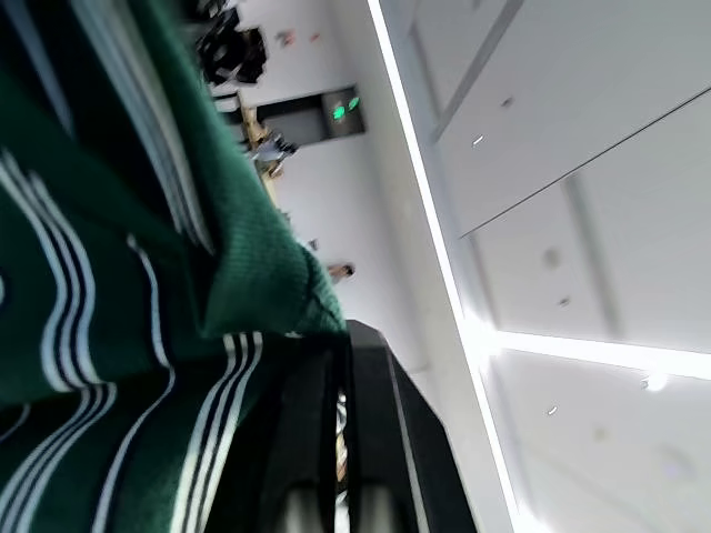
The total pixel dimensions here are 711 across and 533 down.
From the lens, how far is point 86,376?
0.095 meters

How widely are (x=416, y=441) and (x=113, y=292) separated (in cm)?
8.6

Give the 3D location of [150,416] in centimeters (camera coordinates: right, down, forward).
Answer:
(-5.3, 3.3, 9.0)

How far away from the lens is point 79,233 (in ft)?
0.293

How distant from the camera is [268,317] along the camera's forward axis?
0.278 ft

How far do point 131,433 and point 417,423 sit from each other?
0.245 feet

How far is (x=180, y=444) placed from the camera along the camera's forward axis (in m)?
0.085

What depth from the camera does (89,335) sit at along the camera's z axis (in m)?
0.093

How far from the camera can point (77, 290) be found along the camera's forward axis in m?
0.092

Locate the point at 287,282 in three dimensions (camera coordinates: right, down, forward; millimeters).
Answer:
(-16, -2, 81)

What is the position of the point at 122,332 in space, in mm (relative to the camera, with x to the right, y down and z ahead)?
(-63, 11, 93)

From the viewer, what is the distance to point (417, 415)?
6.4 cm

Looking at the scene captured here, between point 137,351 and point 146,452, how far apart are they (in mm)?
27

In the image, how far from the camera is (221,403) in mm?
87

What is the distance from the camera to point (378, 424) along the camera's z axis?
2.39 inches

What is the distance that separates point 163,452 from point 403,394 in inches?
2.49
